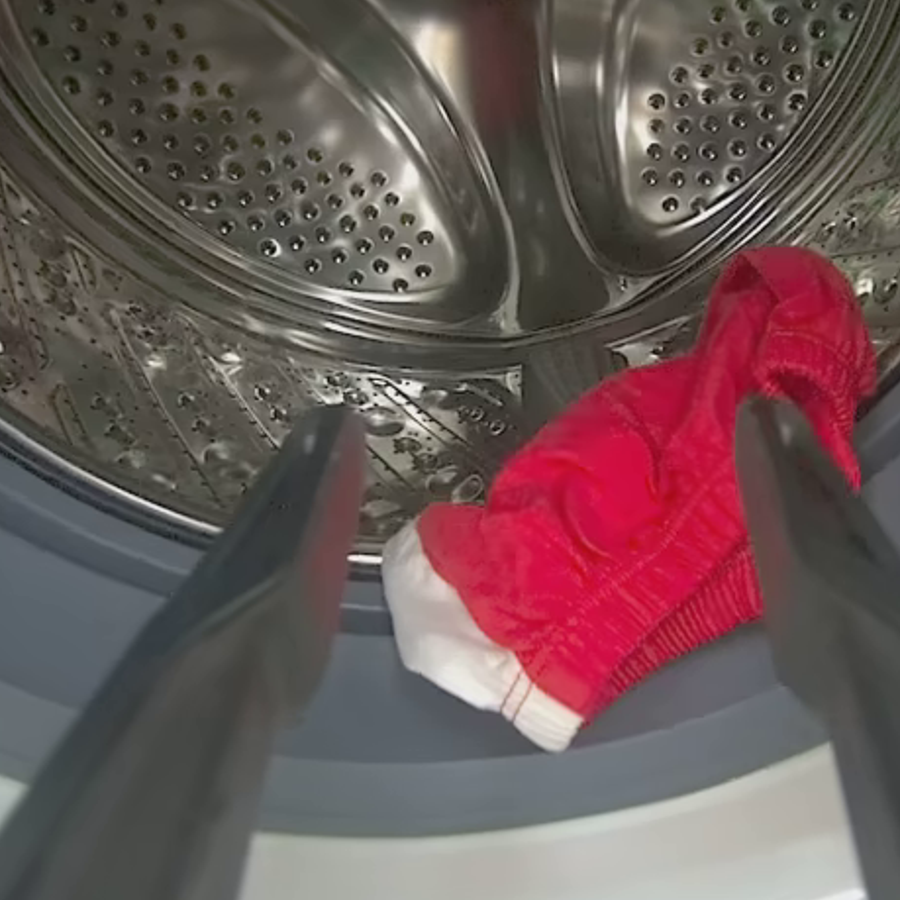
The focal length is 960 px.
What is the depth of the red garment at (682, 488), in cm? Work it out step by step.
Actual span: about 15.0 cm
Edge pixels: (438, 687), (868, 339)
Apparent span = sqrt((868 - 438)^2 + (687 - 339)^2) = 553 px
Distance from the camera = focal length * actual span / apparent span = 960 * 15.0 / 553 = 26.0 cm
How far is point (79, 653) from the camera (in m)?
0.225
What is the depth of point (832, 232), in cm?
52.9
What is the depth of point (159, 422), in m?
0.447
